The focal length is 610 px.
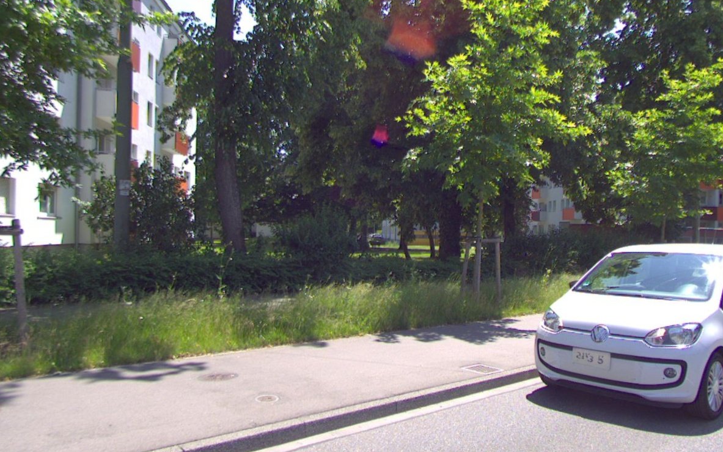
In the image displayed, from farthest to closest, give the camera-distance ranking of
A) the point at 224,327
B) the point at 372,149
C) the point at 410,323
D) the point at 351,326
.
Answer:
1. the point at 372,149
2. the point at 410,323
3. the point at 351,326
4. the point at 224,327

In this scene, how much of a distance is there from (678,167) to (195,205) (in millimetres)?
12578

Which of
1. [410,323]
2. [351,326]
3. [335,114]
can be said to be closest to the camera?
[351,326]

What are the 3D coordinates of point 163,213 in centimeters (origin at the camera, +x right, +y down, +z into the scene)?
(-429, -26, 1304)

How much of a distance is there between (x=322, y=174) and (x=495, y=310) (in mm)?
15356

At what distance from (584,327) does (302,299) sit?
415 cm

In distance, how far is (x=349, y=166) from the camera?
19.8m

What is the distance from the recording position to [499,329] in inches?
356

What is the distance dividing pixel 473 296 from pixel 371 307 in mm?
2409

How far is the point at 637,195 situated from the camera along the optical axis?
54.7ft

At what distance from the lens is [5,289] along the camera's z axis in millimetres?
9352

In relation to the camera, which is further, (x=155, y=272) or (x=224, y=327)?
(x=155, y=272)

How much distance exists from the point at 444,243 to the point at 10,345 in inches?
680

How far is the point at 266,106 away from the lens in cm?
1399

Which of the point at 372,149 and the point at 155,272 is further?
the point at 372,149

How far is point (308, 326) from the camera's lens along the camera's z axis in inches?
314

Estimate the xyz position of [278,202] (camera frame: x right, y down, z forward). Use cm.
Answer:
(-959, -259, 7012)

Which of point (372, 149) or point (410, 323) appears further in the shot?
point (372, 149)

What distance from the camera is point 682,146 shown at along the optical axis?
54.4ft

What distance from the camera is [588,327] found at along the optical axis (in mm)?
5745

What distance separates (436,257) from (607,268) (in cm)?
981

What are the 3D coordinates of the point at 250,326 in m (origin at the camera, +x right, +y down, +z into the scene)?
(-1.37, 1.19, 7.45)

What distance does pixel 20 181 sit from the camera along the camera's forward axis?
68.9ft
